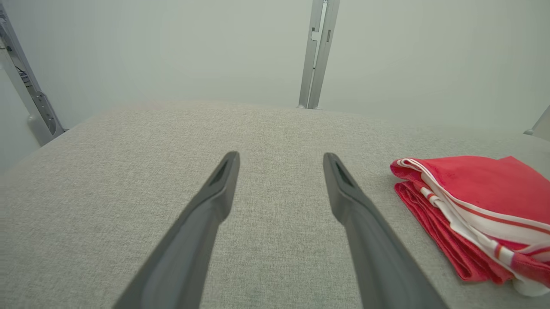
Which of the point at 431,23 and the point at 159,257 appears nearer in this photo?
the point at 159,257

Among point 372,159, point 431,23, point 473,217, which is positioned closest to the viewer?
point 473,217

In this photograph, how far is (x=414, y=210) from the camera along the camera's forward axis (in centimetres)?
22.9

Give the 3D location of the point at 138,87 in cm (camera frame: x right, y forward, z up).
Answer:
(-50.9, 76.5, 22.0)

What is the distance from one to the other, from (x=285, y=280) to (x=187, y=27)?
2.465 ft

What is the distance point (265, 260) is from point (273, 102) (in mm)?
667

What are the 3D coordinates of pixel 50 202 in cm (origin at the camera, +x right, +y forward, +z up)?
(-24.3, 21.1, -6.0)

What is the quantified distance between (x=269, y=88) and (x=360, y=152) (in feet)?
1.714

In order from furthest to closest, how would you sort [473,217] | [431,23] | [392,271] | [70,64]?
[70,64] > [431,23] > [473,217] > [392,271]

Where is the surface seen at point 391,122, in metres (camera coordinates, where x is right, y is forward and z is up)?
(0.242, 0.434, 0.051)

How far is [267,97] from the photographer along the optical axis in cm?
78.4

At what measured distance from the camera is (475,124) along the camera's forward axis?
2.694ft

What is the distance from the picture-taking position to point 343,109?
31.58 inches

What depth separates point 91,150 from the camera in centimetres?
28.7

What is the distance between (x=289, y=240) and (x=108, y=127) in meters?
0.352

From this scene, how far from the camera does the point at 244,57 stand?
0.707 meters

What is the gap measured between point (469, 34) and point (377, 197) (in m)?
0.781

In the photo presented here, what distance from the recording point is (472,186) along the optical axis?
8.32 inches

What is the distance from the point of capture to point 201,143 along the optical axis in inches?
12.17

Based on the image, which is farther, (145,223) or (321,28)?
(321,28)

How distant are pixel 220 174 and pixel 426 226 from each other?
0.227 metres

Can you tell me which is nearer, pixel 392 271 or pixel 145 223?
pixel 392 271

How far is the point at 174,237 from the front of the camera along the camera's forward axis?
0.061 m
